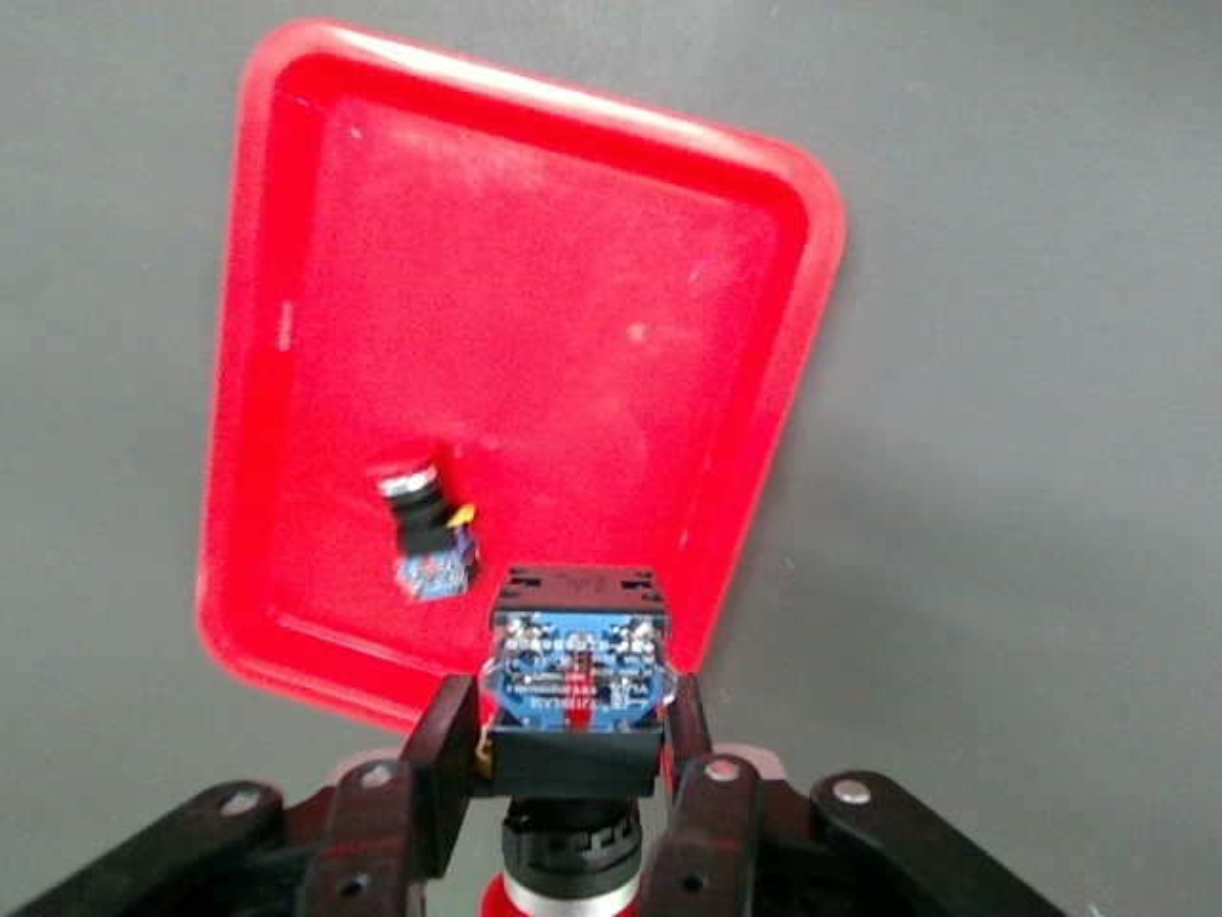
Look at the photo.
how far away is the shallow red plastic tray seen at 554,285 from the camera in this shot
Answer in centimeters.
35 cm.
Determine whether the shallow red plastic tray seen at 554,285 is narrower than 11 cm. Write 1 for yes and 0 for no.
0
